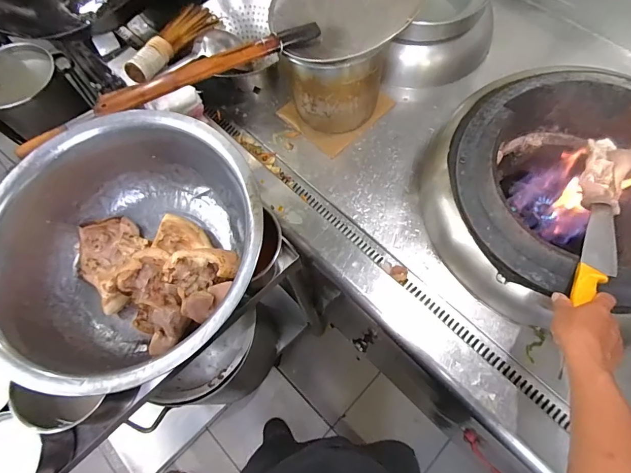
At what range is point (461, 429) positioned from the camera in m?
1.166

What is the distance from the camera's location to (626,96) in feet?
2.278

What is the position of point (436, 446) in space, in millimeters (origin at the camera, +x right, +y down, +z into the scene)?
(387, 670, 1191)

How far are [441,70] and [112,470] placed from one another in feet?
5.125

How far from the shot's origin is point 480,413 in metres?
1.146

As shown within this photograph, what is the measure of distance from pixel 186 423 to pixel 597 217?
112.8cm

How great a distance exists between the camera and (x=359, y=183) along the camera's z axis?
0.833 meters

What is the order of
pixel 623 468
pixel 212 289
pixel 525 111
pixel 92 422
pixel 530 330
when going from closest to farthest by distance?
pixel 623 468 → pixel 212 289 → pixel 92 422 → pixel 530 330 → pixel 525 111

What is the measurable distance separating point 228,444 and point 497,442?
0.861 m

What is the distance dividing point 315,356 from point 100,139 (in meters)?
1.091

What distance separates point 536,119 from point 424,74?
0.944 feet

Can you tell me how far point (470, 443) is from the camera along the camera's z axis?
1.140 meters

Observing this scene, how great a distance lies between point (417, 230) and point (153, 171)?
509mm

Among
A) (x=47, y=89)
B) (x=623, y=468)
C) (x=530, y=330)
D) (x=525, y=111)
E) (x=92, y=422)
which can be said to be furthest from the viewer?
(x=47, y=89)

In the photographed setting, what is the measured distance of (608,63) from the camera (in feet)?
3.108

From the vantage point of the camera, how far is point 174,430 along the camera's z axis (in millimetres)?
1091

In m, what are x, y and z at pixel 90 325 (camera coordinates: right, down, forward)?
(-0.336, 0.133, 0.563)

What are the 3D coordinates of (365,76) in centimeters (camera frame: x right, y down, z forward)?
(10.2, -32.6, 76.3)

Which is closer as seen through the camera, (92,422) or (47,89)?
(92,422)

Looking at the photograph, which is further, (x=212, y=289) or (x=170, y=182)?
(x=170, y=182)

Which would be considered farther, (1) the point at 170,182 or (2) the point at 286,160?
(2) the point at 286,160

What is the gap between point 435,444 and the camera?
119.6cm

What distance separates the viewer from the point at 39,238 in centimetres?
55.7
